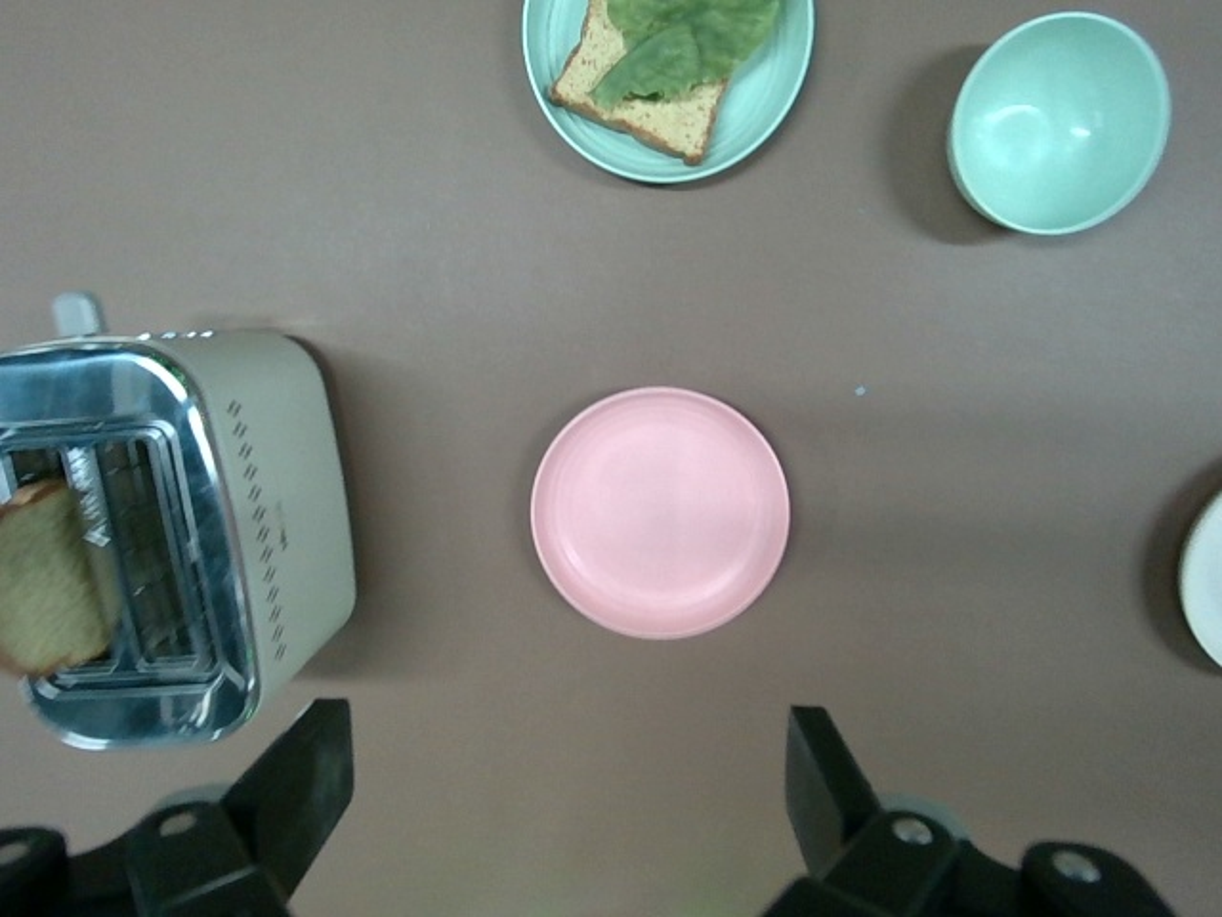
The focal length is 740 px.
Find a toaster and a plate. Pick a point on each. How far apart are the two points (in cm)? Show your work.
Toaster: at (193, 447), depth ~ 42.0 cm
Plate: at (659, 501), depth ~ 59.1 cm
Gap in the image plane ~ 27.8 cm
Depth gap = 59.1 - 42.0 = 17.1 cm
Straight-line distance = sqrt(gap in the image plane**2 + depth gap**2) = sqrt(27.8**2 + 17.1**2) = 32.6 cm
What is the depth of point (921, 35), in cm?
51.6
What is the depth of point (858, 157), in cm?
53.3
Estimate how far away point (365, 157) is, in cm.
55.0
